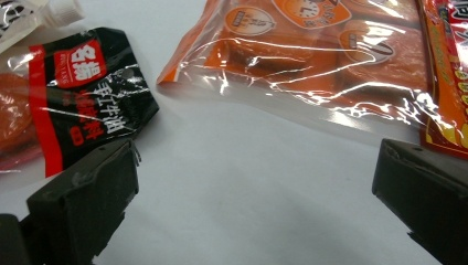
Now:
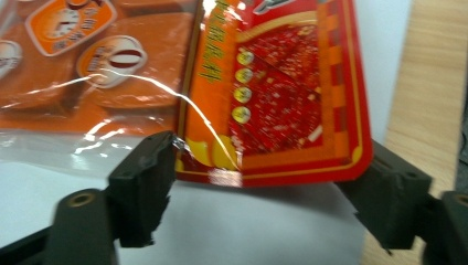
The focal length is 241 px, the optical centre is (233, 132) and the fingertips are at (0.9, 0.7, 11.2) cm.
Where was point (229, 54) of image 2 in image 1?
[449, 69]
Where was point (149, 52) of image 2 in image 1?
[395, 49]
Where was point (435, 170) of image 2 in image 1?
out of view
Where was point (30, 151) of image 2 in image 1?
[272, 98]
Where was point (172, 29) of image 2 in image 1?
[409, 38]
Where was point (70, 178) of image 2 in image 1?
[306, 129]
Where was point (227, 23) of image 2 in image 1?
[443, 46]
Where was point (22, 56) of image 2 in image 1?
[276, 22]
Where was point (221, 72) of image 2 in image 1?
[449, 79]
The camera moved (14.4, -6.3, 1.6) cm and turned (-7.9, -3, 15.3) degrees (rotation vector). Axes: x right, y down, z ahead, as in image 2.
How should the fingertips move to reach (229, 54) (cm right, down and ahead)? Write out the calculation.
Same point in image 1: (449, 69)
Lens distortion: small
With the camera's turn undone = (449, 69) rotated by (7.9, 3, -15.3) degrees = (456, -37)
Disparity in x = 456 - 229 = 227 px
Pixels from centre = 456 - 233 = 223 px
Depth = (focal length * move right - pixels from centre * move ahead) / disparity = (241 * 14.4 - 223 * 1.6) / 227 = (3470.4 - 356.8) / 227 = 3113.6 / 227 = 13.7 cm
Right of the camera = (x - centre x) * depth / focal length = (229 - 233) * 13.7 / 241 = -0.2 cm
Down from the camera = (y - centre y) * depth / focal length = (54 - 132) * 13.7 / 241 = -4.4 cm
From the fingertips = (right, down, depth) - fingertips = (-0.2, -4.4, 13.7) - (0.9, 0.7, 11.2) = (-1.1, -5.1, 2.5) cm
Between the fingers? no
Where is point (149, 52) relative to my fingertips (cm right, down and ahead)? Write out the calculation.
Same point in image 1: (395, 49)
Lens distortion: small
With the camera's turn undone = (395, 49) rotated by (7.9, 3, -15.3) degrees = (391, -41)
Disparity in x = 391 - 149 = 242 px
Pixels from centre = 391 - 233 = 158 px
Depth = (focal length * move right - pixels from centre * move ahead) / disparity = (241 * 14.4 - 158 * 1.6) / 242 = (3470.4 - 252.8) / 242 = 3217.6 / 242 = 13.3 cm
Right of the camera = (x - centre x) * depth / focal length = (149 - 233) * 13.3 / 241 = -4.6 cm
Down from the camera = (y - centre y) * depth / focal length = (52 - 132) * 13.3 / 241 = -4.4 cm
From the fingertips = (right, down, depth) - fingertips = (-4.6, -4.4, 13.3) - (0.9, 0.7, 11.2) = (-5.5, -5.1, 2.1) cm
Between the fingers? no
